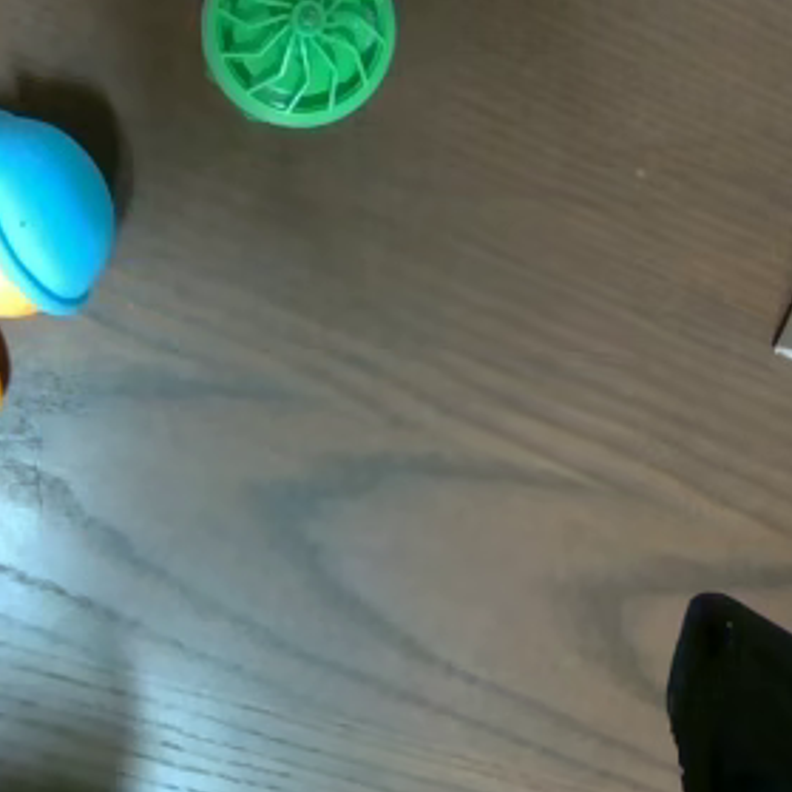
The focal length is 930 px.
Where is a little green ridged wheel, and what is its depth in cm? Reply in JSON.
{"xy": [299, 21], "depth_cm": 23.8}
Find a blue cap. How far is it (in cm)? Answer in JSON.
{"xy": [32, 183], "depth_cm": 21.6}
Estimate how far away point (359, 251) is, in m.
0.28
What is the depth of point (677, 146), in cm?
28.7
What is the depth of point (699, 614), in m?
0.09
